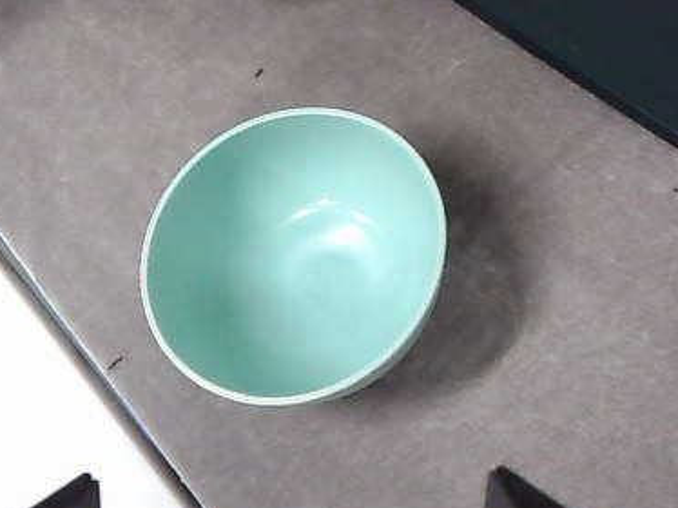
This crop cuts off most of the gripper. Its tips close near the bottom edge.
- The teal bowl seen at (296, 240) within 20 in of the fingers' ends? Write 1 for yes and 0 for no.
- 1
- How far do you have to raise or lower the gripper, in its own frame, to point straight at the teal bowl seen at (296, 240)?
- down: 1.3 in
